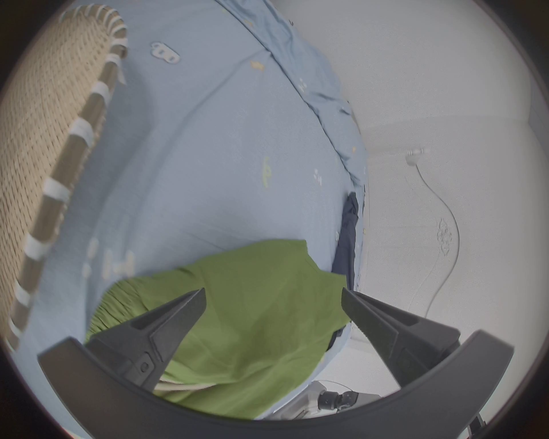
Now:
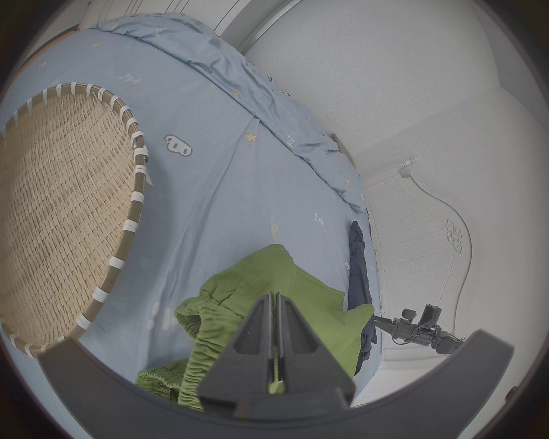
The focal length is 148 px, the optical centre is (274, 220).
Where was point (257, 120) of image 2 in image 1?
[268, 53]
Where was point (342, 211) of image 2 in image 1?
[342, 178]
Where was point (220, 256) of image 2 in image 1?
[190, 187]
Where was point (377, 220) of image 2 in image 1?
[372, 199]
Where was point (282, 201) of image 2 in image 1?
[282, 143]
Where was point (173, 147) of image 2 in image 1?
[158, 53]
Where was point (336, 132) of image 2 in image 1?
[350, 100]
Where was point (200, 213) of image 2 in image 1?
[172, 128]
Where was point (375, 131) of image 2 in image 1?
[391, 111]
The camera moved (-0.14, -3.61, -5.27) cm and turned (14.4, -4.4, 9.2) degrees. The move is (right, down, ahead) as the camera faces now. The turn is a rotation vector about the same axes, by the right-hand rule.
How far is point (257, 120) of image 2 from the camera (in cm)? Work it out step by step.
Same point in image 1: (268, 53)
Lens distortion: too large to triangulate
Estimated depth ≈ 39.6 cm
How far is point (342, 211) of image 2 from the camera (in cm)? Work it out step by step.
Same point in image 1: (342, 178)
Lens distortion: small
Without the rotation = (342, 178) rotated by (-14.4, 4.4, -9.2) degrees = (348, 204)
Disparity in y = 204 - 211 = -7 px, too small to triangulate
Estimated depth ≈ 64.4 cm
